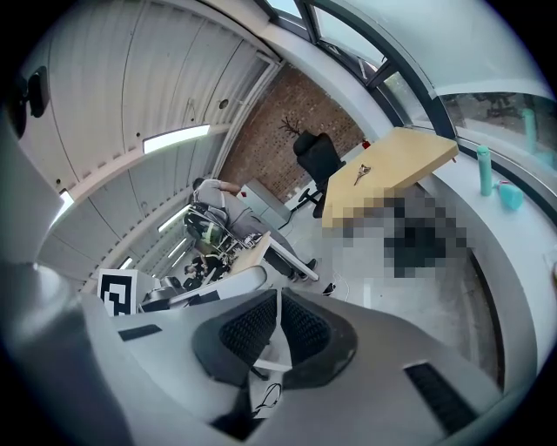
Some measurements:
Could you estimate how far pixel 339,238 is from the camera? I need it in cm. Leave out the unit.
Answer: 157.7
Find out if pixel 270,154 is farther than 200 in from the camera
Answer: no
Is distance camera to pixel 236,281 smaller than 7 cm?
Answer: no
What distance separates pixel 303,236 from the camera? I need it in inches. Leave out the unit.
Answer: 94.7
